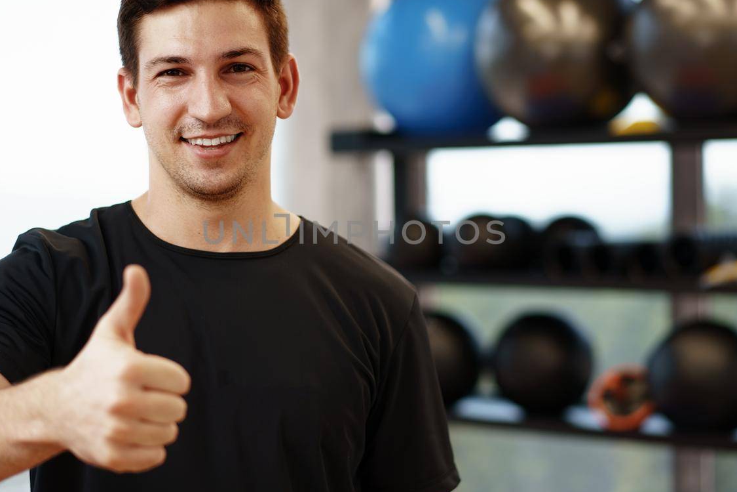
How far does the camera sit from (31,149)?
331 centimetres

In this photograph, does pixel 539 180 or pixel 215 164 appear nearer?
pixel 215 164

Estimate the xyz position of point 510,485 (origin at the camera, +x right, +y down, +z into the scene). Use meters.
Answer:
(0.52, 0.87, 3.78)

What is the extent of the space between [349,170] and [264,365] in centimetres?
240

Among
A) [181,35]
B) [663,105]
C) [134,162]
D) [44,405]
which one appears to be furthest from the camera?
[134,162]

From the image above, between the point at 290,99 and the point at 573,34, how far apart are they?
4.21 ft

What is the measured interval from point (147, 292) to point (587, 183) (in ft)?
8.89

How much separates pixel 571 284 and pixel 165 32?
1769 mm

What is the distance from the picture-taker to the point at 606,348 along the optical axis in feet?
11.7

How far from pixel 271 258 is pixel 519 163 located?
2305mm

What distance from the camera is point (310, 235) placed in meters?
1.59

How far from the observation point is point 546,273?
2997 millimetres

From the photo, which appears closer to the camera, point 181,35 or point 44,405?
point 44,405

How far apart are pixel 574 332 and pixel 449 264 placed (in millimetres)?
469

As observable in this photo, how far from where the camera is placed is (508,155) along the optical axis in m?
3.72

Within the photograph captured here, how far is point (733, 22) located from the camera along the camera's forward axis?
2.42 meters

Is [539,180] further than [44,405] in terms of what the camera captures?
Yes

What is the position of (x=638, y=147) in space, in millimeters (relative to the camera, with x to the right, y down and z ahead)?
(897, -326, 3438)

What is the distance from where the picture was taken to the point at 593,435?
291 cm

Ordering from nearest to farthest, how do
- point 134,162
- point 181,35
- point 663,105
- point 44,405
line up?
point 44,405 → point 181,35 → point 663,105 → point 134,162

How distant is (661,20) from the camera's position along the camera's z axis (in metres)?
2.51

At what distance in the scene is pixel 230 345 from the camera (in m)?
1.43

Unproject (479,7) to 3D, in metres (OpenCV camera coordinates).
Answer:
(0.33, -0.71, 3.06)
